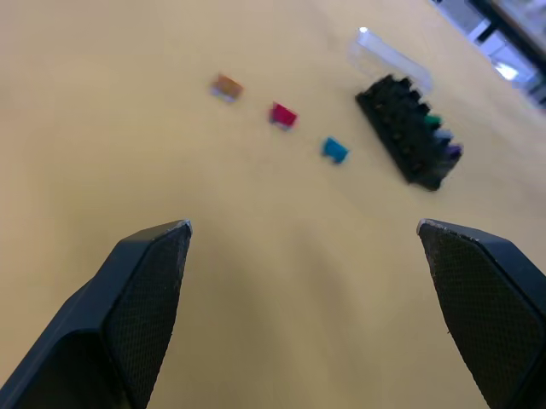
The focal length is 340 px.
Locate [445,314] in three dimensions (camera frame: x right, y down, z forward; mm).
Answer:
(45, 28, 86)

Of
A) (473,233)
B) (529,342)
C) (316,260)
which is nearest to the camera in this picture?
(529,342)

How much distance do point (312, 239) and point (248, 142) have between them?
0.234ft

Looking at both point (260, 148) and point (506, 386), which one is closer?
point (506, 386)

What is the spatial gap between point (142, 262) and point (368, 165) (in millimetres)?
213

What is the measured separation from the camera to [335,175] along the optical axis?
22.7 centimetres

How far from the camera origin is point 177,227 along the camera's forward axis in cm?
8.9

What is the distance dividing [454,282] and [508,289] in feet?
0.061

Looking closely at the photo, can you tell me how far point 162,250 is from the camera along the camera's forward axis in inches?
3.06

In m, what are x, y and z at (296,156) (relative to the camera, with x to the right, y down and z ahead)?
(0.015, -0.032, 0.219)

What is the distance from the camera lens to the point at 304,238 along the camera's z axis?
181mm

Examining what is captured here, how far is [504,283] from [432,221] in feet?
0.107

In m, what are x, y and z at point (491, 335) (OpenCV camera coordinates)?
(0.044, 0.026, 0.067)

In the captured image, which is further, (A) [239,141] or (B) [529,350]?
(A) [239,141]

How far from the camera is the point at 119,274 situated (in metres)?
0.064

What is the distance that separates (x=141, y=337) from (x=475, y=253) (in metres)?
0.073

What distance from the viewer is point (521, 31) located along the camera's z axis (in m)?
0.913

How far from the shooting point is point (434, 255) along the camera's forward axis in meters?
0.092

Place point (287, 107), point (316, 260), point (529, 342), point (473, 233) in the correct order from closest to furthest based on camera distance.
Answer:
point (529, 342)
point (473, 233)
point (316, 260)
point (287, 107)

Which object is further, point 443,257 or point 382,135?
point 382,135

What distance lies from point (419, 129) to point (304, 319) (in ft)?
0.615

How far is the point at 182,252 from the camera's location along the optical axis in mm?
94

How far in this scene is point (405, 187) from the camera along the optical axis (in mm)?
261
